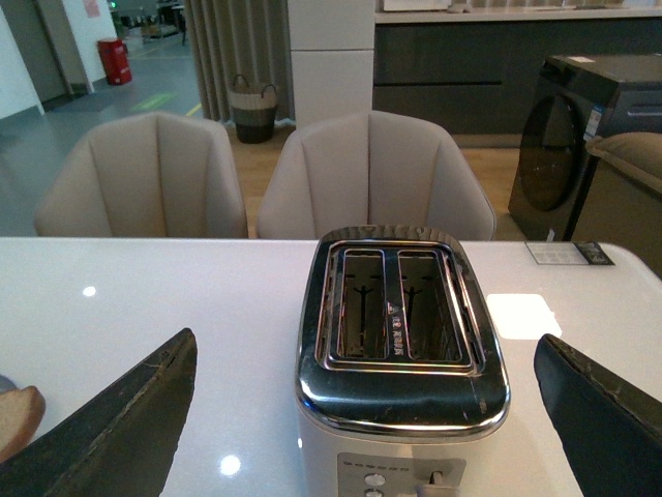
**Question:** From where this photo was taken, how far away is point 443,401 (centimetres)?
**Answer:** 26.1

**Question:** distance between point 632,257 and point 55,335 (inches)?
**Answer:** 37.4

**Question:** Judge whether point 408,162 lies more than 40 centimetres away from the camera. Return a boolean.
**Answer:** True

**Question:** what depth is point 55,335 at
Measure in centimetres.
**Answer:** 57.6

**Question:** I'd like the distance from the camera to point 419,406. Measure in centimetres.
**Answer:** 26.0

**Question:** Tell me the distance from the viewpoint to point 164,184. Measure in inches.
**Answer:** 38.1

